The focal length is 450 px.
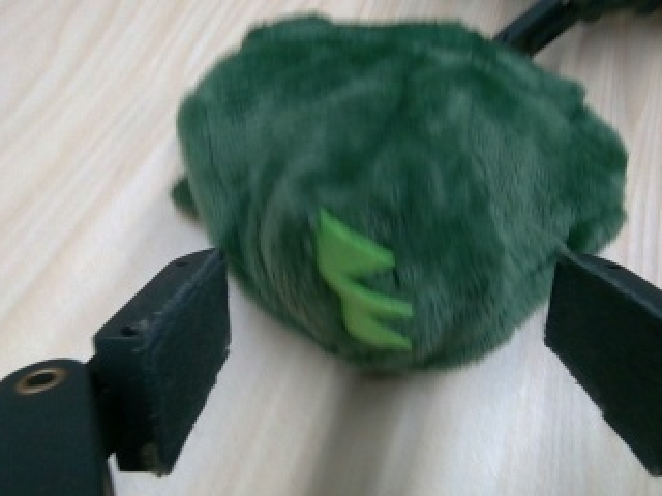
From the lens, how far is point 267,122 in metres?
0.144

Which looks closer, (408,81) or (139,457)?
(139,457)

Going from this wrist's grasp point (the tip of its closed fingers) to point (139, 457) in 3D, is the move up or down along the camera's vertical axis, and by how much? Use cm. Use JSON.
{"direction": "down", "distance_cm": 2.6}

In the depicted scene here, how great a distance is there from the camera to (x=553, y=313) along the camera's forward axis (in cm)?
9.6

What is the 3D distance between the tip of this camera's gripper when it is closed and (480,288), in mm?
24

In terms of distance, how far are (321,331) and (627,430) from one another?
7.2cm

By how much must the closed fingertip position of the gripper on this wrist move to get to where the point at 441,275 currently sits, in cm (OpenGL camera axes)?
(1.3, 0.1, 0.3)

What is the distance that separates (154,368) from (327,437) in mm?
100

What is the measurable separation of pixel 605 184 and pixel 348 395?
0.111 metres

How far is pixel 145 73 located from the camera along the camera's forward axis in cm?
22.9

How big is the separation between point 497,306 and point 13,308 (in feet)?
0.558

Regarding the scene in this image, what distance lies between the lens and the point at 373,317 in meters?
0.111

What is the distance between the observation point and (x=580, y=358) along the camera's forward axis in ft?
0.287

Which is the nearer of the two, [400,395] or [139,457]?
[139,457]

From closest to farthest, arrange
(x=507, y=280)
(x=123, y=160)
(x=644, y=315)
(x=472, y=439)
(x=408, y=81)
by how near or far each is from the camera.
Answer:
(x=644, y=315)
(x=507, y=280)
(x=408, y=81)
(x=472, y=439)
(x=123, y=160)

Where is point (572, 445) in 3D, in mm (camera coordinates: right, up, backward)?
(85, -69, -153)

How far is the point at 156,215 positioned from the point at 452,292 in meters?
0.132

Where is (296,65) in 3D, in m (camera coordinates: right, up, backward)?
(-0.012, 0.062, -0.153)

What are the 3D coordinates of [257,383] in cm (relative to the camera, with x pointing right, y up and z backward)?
(-2.6, -4.8, -16.0)

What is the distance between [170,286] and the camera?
81 mm

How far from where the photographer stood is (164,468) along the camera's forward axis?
0.072m

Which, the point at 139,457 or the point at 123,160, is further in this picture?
the point at 123,160

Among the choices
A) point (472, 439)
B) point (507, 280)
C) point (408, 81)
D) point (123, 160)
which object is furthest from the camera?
point (123, 160)

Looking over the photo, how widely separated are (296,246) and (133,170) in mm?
125

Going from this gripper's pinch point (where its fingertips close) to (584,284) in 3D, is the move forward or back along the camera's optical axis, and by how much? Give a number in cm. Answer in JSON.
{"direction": "back", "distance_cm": 2.7}

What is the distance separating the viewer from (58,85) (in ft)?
0.733

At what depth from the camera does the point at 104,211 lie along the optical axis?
0.191 m
